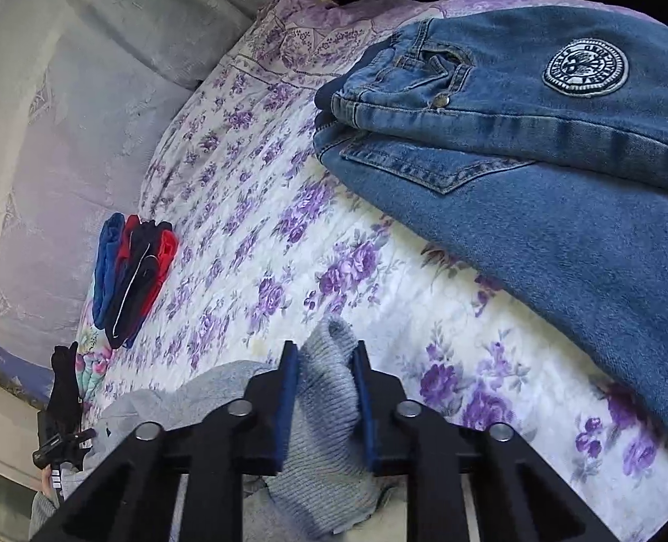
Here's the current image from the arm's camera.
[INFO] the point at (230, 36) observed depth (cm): 60.1
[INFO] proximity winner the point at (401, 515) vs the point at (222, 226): point at (401, 515)
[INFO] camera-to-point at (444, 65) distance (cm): 15.7
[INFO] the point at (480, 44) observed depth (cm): 14.4
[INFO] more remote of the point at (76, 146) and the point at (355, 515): point at (76, 146)
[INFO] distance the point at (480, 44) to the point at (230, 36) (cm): 75.2
